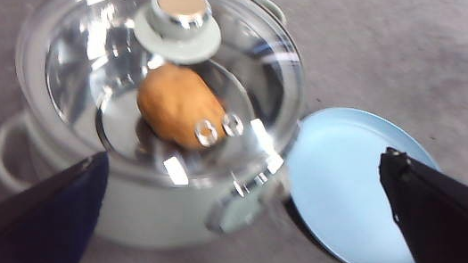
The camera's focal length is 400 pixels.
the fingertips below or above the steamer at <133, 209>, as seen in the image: Above.
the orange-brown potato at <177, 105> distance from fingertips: 24 cm.
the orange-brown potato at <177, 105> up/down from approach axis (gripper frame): 8 cm down.
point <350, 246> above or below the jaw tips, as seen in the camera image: Below.
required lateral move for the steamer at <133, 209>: Left.
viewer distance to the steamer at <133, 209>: 31 cm.
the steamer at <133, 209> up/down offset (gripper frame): 13 cm down.
